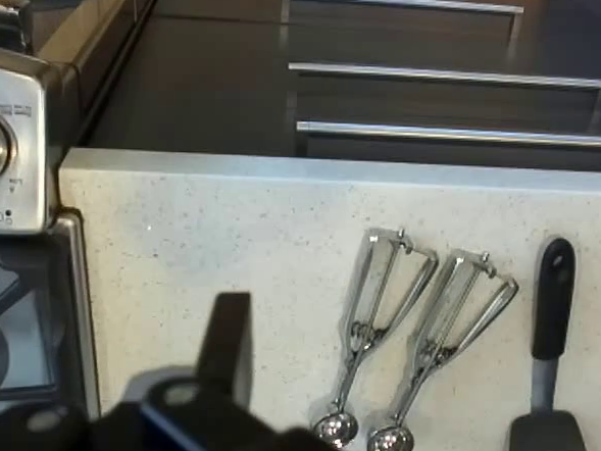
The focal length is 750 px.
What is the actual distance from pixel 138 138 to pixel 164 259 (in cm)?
12.3

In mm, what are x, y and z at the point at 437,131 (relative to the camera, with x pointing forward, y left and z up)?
(620, -113, 78)

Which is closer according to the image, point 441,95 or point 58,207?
point 58,207

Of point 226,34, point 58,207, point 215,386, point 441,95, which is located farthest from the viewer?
point 226,34

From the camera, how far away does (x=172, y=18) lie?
1.006 meters

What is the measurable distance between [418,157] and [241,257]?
16.6 cm

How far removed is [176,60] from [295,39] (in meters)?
0.182

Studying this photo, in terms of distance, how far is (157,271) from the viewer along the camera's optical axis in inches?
22.71

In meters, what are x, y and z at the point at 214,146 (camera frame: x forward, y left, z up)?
(0.628, 0.071, 0.066)

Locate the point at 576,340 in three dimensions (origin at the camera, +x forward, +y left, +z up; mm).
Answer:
(644, -239, -100)

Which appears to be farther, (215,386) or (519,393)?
(519,393)

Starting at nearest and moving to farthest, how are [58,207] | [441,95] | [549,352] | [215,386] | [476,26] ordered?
1. [215,386]
2. [58,207]
3. [549,352]
4. [441,95]
5. [476,26]

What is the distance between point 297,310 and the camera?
601 millimetres

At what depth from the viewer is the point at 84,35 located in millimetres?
671

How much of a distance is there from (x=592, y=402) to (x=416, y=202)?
287mm

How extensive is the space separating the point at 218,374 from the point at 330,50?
2.716 feet

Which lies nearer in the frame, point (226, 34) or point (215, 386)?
point (215, 386)

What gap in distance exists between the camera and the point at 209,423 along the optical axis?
10.9 cm

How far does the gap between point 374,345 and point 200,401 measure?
0.505 metres

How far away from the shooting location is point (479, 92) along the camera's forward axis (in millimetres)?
783

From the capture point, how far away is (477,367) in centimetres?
65.0

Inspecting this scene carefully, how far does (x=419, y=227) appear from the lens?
0.569 m

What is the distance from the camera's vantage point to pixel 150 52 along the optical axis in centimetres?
85.6
